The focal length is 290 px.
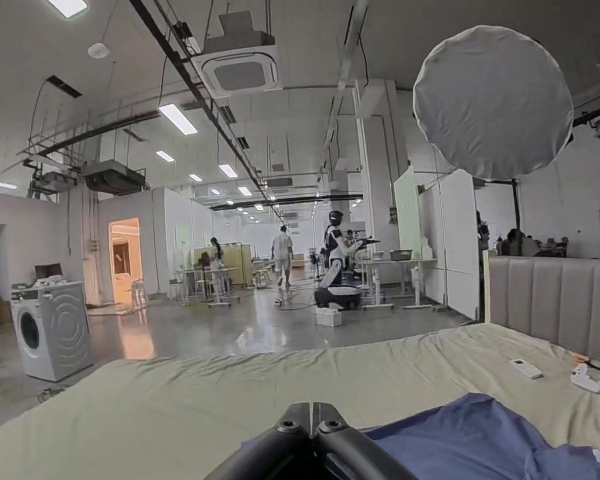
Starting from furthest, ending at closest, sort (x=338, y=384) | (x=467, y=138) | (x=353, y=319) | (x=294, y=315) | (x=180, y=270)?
(x=180, y=270) > (x=294, y=315) > (x=353, y=319) > (x=467, y=138) > (x=338, y=384)

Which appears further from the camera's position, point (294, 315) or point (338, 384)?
point (294, 315)

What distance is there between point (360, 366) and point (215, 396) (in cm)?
52.8

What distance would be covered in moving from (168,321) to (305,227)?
189.13 inches

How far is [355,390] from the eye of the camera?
0.781 metres

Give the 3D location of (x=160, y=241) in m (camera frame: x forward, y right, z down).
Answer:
(6.966, -3.641, -0.050)

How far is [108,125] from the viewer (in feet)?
15.131

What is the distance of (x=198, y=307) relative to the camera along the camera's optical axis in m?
5.721

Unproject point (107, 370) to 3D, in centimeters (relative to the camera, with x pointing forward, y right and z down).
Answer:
(102.5, -88.8, 56.0)

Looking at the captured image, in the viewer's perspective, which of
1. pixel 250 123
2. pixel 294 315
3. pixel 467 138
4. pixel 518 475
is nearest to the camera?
pixel 518 475

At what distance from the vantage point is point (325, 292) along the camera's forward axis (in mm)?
4286

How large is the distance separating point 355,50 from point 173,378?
520.0 centimetres

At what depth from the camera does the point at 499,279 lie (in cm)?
117.2

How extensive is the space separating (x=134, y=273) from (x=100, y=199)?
2.458 metres

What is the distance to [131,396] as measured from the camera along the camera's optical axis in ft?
2.571

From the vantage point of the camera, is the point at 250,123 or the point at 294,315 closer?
the point at 294,315

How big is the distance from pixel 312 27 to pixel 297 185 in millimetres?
4734

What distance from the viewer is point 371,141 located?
21.503 ft

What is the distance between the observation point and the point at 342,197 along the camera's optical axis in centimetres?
805.2

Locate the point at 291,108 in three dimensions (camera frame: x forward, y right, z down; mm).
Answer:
(7562, -249, -3695)

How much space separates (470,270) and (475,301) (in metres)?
0.355

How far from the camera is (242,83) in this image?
354.5 centimetres

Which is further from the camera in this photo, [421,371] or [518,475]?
[421,371]
